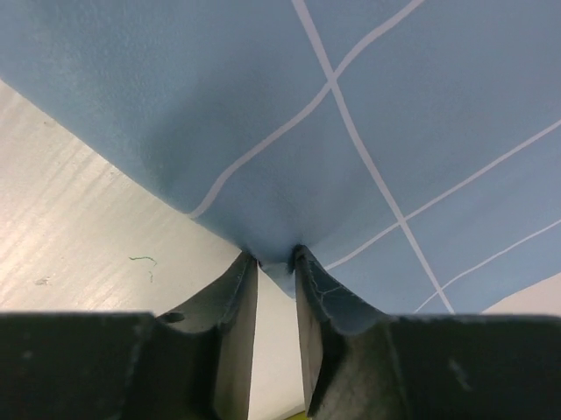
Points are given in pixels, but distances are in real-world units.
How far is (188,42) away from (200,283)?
3.98 inches

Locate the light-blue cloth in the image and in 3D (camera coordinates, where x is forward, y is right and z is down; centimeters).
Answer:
(368, 114), at (12.0, 3.1, -3.4)

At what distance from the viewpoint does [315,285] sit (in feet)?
0.318

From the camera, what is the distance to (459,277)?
202 mm

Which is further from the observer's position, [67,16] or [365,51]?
[365,51]

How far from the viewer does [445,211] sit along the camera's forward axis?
0.165 meters

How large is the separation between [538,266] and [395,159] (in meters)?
0.148

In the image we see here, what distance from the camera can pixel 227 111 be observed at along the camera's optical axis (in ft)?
0.349

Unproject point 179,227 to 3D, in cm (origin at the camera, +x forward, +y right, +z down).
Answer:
(13.0, -3.8, 0.6)

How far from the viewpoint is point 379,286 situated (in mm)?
189

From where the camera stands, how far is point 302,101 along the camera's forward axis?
0.111 m

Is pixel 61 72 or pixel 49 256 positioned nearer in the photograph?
pixel 61 72

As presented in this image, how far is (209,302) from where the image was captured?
0.085 m

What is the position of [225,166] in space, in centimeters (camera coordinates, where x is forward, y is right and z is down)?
(11.8, -1.9, -1.5)

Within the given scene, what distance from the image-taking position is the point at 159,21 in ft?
0.280

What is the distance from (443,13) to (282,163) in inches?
2.67

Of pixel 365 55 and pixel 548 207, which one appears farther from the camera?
pixel 548 207

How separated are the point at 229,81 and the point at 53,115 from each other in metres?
0.049
